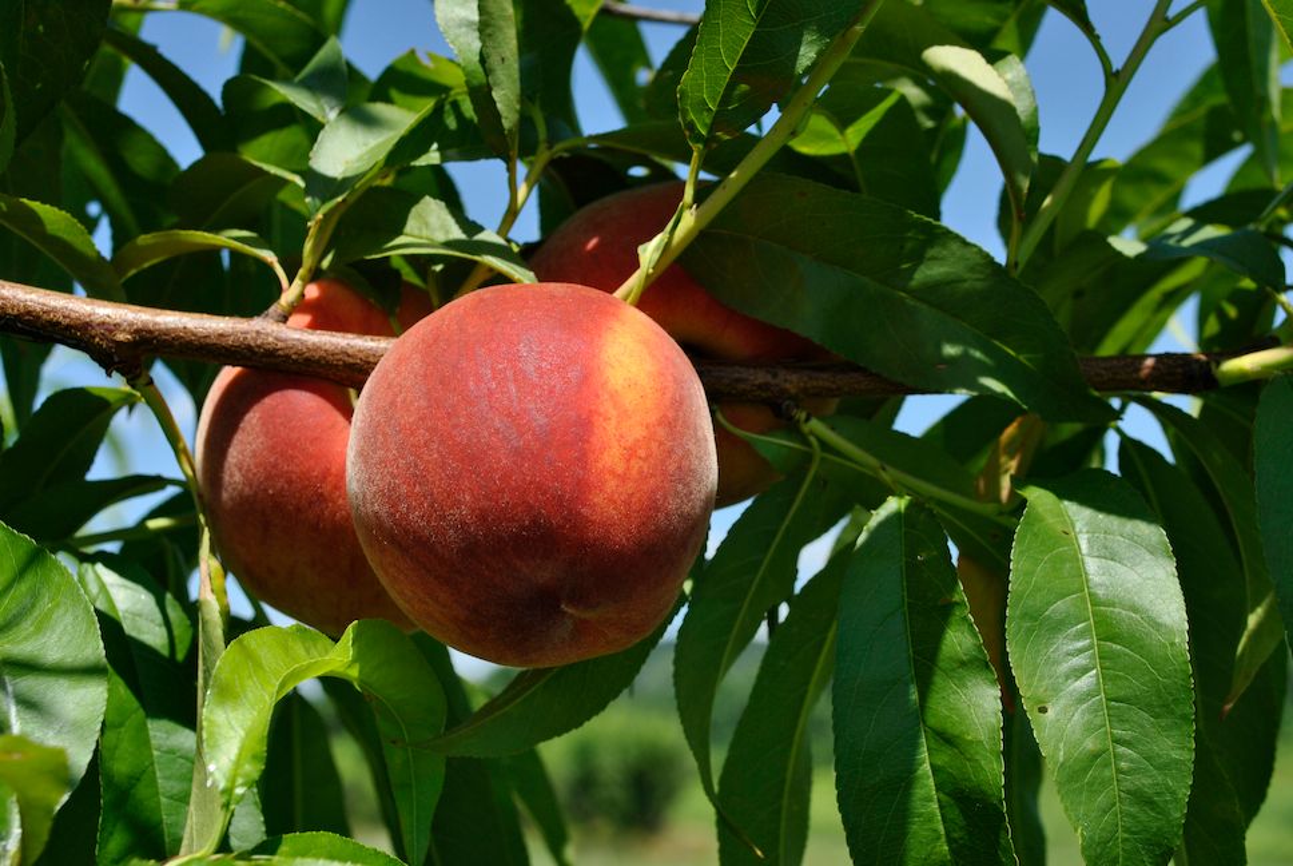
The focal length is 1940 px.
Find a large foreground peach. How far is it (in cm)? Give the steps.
Location: (532, 473)
Opposite edges: (532, 666), (534, 286)
Apparent size = √((534 − 532)² + (666 − 286)²) = 380 px
Real size ≈ 7.4 cm
Depth = focal length × real size / apparent size = 1940 × 7.4 / 380 = 37.8 cm
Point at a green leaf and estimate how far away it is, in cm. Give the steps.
Location: (895, 292)
Opposite edges: (715, 219), (1107, 408)
Apparent size = √((1107 − 715)² + (408 − 219)²) = 435 px
Real size ≈ 9.8 cm
Depth = focal length × real size / apparent size = 1940 × 9.8 / 435 = 43.7 cm
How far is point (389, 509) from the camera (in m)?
0.376
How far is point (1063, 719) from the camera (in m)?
0.396
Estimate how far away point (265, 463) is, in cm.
42.2
